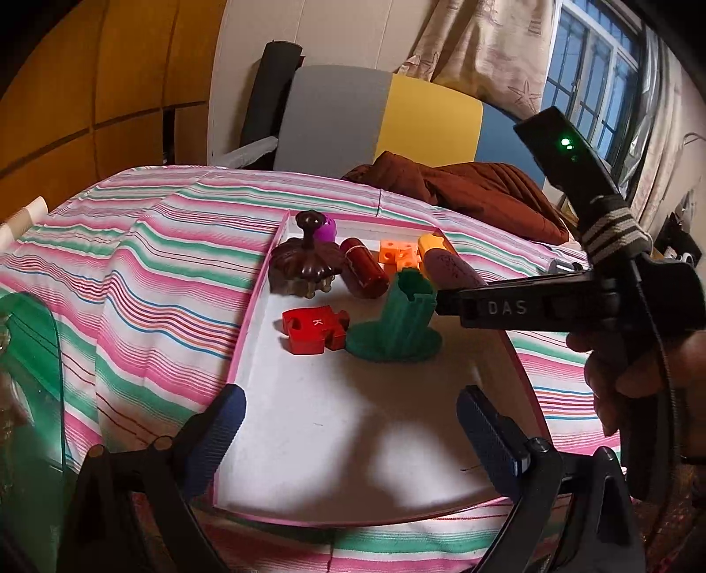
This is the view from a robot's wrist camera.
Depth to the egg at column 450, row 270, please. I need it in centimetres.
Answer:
About 19.5 centimetres.
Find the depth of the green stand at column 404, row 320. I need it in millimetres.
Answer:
About 166 millimetres.
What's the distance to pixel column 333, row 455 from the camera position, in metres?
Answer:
About 0.137 metres.
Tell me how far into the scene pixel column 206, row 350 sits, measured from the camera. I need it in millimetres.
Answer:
About 174 millimetres.
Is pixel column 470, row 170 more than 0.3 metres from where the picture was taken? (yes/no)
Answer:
Yes.
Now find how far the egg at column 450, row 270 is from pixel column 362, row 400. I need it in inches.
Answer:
About 4.5 inches.
